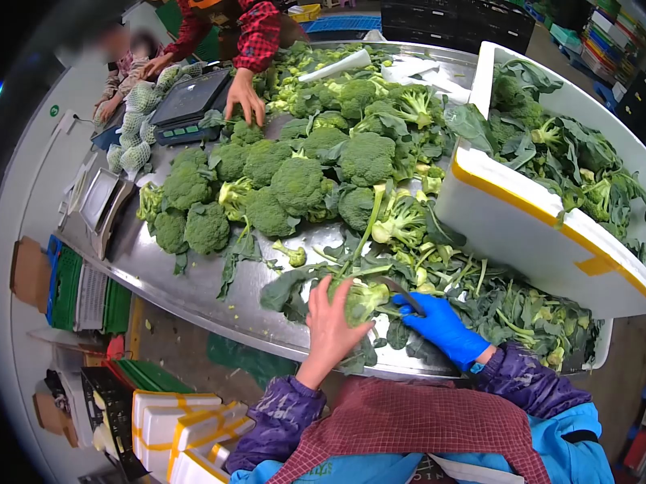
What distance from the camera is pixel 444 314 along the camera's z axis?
343mm

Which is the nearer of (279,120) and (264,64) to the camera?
(264,64)

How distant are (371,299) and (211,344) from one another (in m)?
1.21

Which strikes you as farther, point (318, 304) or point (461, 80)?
point (461, 80)

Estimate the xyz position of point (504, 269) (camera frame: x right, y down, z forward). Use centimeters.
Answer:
(35.9, 5.4, 39.8)

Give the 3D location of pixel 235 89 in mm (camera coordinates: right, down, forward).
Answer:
(-255, -427, 578)

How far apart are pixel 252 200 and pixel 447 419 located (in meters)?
0.51

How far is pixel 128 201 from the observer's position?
75.0cm

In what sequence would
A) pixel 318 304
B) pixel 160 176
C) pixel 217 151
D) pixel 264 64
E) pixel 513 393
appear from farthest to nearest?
pixel 160 176 > pixel 264 64 > pixel 217 151 > pixel 318 304 > pixel 513 393

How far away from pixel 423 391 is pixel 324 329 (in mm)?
175

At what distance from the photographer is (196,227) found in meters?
0.52

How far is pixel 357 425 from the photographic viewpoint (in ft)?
0.69

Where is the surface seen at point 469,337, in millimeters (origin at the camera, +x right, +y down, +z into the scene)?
(216, 143, 305)

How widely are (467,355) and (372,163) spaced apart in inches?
13.99

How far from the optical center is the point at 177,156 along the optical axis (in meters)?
0.56

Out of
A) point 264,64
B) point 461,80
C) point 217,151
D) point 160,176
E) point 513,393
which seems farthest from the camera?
point 160,176

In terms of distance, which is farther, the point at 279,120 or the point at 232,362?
the point at 232,362

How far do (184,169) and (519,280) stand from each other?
776 millimetres

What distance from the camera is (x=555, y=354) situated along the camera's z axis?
12.35 inches

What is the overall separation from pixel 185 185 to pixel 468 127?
1.757 ft

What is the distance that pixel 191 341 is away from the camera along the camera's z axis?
133.7cm

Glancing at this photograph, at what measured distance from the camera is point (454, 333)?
321 mm

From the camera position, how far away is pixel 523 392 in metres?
0.20
